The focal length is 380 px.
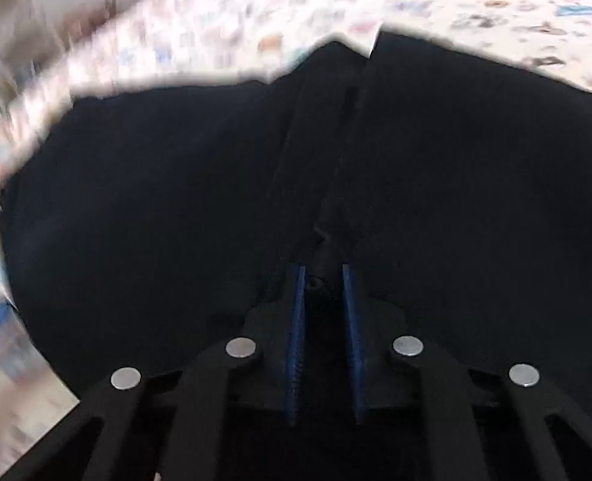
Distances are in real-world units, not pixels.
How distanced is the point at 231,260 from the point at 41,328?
0.121 m

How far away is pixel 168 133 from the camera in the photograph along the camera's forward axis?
245 mm

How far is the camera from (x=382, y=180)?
0.152m

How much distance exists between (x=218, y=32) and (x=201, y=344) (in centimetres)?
40.9

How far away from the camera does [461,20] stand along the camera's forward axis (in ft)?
0.828

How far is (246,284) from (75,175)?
19.9cm

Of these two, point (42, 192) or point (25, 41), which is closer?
point (42, 192)

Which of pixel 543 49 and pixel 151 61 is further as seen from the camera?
pixel 151 61

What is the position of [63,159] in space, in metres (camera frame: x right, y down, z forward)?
(-0.209, -0.063, 0.285)

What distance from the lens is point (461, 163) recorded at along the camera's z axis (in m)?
0.144

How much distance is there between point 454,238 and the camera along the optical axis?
0.132 m

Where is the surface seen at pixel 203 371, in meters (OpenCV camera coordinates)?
(-0.019, 0.027, 0.072)

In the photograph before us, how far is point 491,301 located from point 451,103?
9.2cm

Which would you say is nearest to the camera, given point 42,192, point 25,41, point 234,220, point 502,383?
point 502,383

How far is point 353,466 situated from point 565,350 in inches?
3.08

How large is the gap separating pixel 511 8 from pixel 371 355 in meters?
0.318

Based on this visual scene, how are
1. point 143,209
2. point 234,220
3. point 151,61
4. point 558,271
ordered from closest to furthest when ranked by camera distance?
point 558,271
point 234,220
point 143,209
point 151,61

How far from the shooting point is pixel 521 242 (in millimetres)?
122

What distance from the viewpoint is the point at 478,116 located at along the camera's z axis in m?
0.148

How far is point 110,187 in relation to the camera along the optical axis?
232mm

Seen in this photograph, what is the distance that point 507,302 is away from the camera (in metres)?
0.114

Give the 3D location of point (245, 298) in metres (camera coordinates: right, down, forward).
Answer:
(-0.021, 0.024, 0.154)

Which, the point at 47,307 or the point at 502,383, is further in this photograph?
the point at 47,307
